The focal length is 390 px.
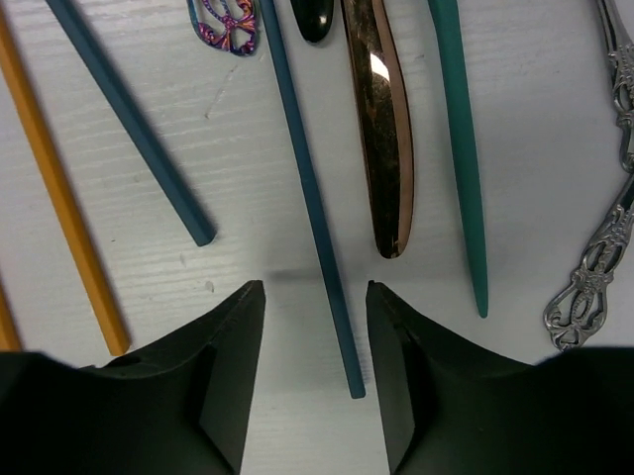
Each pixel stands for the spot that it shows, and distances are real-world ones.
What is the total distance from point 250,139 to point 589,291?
0.482 feet

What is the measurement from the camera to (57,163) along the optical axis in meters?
0.140

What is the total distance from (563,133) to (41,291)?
0.210 metres

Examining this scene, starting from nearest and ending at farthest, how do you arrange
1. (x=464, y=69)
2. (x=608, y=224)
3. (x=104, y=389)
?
(x=104, y=389) → (x=464, y=69) → (x=608, y=224)

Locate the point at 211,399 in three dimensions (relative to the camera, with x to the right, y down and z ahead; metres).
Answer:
(-0.021, 0.033, 0.079)

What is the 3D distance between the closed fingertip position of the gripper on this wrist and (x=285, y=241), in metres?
0.022

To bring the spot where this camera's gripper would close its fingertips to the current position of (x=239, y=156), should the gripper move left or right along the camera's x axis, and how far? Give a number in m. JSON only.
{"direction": "left", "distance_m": 0.027}

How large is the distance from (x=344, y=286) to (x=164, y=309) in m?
0.076

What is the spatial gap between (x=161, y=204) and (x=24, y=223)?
56 mm

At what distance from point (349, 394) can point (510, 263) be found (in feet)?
0.299

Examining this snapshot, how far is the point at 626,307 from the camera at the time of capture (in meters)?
0.160

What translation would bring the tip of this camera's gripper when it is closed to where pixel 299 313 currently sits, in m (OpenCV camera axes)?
(-0.006, 0.011, 0.014)

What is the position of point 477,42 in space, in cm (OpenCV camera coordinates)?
(5.3, -6.2, 12.4)

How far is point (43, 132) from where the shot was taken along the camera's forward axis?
135mm

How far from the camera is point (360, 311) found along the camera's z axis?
162 millimetres

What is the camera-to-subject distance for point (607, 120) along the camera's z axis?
13.2 centimetres

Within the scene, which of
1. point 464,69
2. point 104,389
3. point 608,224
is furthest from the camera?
point 608,224

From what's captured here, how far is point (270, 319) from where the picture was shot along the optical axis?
16.5 cm

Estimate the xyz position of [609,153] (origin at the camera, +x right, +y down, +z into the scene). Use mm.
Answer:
(105, -29, 137)

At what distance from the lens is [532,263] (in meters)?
0.153

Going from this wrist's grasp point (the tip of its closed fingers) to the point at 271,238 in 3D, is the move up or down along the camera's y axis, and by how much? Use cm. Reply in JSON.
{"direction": "up", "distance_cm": 2.0}

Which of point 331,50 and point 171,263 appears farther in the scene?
point 171,263

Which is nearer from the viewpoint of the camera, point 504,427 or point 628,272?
point 504,427

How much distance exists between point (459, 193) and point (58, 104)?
144 mm

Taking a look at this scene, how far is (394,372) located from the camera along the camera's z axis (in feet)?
0.307

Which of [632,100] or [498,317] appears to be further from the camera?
[498,317]

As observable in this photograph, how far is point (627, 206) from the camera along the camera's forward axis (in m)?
0.141
